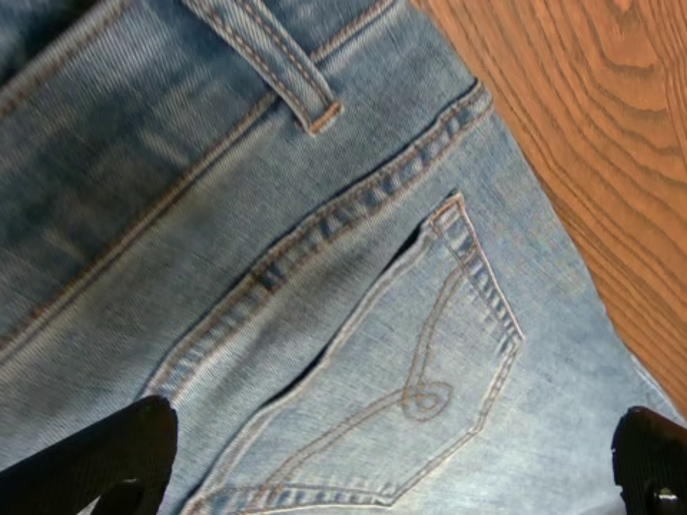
what depth is the back pocket at
Round it. Don't use digits. twenty-one centimetres
distance gripper fingertips→the denim at (255, 241)? Round it. Don't use digits. eight centimetres
